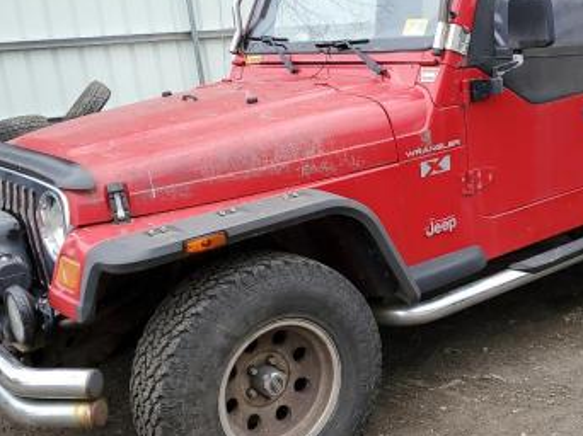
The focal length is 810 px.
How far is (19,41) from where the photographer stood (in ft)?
34.6

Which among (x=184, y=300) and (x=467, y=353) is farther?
(x=467, y=353)

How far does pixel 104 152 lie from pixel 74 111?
12.2ft

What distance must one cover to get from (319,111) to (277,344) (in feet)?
3.03

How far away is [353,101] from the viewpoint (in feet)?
10.7

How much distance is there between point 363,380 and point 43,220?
1.30 meters

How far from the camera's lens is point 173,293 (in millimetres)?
2799

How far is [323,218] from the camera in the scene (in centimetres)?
305

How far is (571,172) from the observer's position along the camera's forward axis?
12.5 feet

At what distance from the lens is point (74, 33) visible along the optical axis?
10808mm

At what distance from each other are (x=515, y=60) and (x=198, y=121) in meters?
1.39

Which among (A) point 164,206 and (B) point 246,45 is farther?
(B) point 246,45

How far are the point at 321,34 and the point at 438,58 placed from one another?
0.80m

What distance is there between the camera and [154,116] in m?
3.50

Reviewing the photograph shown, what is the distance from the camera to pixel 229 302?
269 cm

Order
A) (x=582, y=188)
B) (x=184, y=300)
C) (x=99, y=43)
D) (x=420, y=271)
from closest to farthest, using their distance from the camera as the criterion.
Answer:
(x=184, y=300) < (x=420, y=271) < (x=582, y=188) < (x=99, y=43)

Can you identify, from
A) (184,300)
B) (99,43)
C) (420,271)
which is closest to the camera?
(184,300)

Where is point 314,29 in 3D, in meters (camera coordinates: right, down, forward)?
(0.12, -0.92, 3.97)

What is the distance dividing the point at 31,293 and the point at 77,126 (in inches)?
34.9

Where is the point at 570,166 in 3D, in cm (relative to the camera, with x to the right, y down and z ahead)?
(135, -25, 380)

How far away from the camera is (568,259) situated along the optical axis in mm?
3758

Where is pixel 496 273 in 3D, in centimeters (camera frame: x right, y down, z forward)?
(94, 25, 365)

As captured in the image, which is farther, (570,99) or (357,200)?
(570,99)
